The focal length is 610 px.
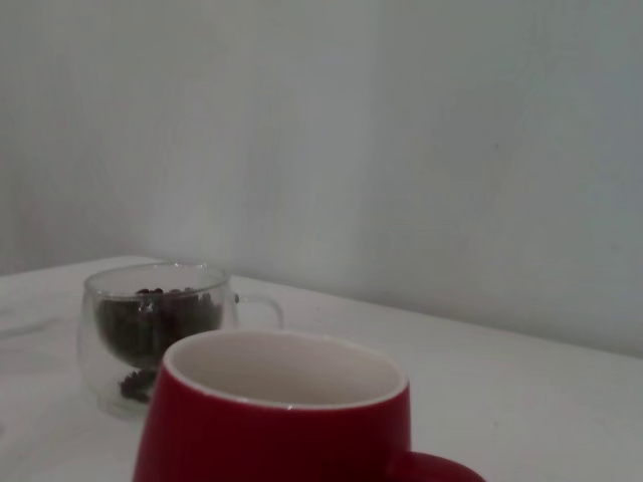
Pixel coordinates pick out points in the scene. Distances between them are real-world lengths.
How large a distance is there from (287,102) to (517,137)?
0.228 metres

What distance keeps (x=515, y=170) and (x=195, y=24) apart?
374mm

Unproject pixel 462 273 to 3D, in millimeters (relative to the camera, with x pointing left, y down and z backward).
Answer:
(-120, 28, -546)

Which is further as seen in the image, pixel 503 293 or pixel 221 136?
pixel 221 136

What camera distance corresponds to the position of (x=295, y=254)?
645 mm

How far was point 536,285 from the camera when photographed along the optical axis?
513 mm

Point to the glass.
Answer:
[152,332]

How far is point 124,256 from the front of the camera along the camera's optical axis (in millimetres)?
796

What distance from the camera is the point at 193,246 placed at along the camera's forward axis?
727mm

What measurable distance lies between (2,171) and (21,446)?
67.6cm

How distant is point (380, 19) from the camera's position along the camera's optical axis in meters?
0.536

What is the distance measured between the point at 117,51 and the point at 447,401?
1.849 ft

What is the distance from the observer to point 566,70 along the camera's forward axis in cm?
47.3

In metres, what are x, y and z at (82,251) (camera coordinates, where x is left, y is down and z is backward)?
(0.339, 0.013, -0.847)

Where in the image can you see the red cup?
(272, 433)

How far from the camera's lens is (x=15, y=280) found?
70.5 centimetres

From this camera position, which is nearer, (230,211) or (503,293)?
(503,293)

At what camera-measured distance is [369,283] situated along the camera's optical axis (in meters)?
0.602

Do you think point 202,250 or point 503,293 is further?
point 202,250
